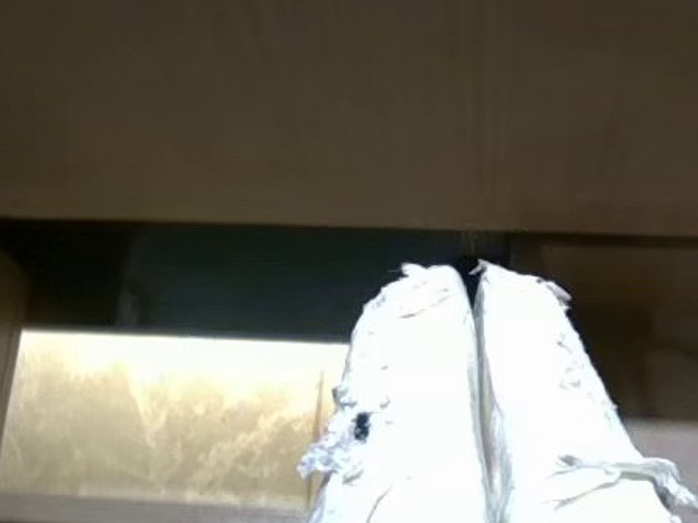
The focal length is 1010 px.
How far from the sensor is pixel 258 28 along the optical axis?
413 mm

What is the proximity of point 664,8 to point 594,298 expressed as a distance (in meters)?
0.35

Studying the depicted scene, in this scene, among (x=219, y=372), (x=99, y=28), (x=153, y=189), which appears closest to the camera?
(x=99, y=28)

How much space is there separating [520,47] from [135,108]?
0.596 ft

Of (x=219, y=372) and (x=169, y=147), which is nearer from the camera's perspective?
(x=169, y=147)

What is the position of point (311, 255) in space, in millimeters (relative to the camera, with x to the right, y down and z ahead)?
(-29, -3, 807)

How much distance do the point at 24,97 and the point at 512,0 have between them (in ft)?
0.76

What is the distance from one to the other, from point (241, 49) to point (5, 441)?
0.45 meters

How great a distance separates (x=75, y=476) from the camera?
735 mm

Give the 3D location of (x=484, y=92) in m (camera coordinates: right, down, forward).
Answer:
(0.059, -0.071, 0.440)

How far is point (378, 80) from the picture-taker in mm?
441

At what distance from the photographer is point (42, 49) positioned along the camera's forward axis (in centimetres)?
44.1

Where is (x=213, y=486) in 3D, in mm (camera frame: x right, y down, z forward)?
(-98, 164, 725)

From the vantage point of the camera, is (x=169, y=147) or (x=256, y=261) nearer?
(x=169, y=147)

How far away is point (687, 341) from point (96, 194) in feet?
1.37

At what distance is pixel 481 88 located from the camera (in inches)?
17.24

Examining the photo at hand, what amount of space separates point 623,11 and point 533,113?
7.9 cm

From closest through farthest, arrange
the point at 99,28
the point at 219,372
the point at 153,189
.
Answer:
the point at 99,28
the point at 153,189
the point at 219,372

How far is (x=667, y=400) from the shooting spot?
0.69m

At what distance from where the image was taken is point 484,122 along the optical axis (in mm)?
461

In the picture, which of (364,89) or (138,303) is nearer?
(364,89)

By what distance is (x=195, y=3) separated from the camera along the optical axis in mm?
402

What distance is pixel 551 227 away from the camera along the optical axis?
0.56 meters
